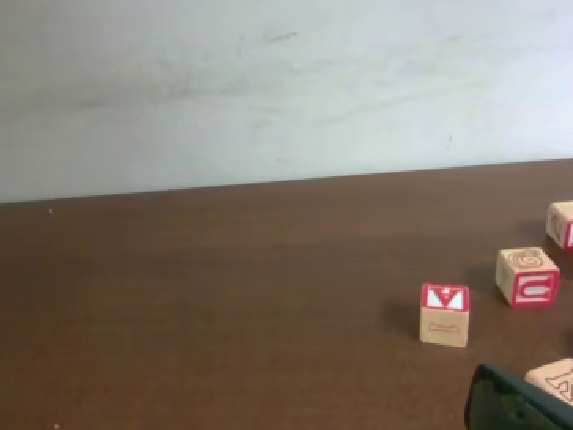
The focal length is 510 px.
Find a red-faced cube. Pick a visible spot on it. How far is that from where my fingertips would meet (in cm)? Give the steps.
Where the fingertips would meet: at (214, 397), depth ≈ 9.5 cm
Red-faced cube: at (528, 274), depth ≈ 36.2 cm
Forward = object depth − fingertip depth = 36.2 − 9.5 = 26.7 cm
Right of the fingertips ≈ 22.0 cm
Down from the fingertips ≈ 0.8 cm
Distance = √(forward² + right² + down²) = √(26.7² + 22.0² + 0.8²) = 34.6 cm
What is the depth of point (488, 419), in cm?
8.7
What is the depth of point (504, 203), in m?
0.509
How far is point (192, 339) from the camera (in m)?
0.398
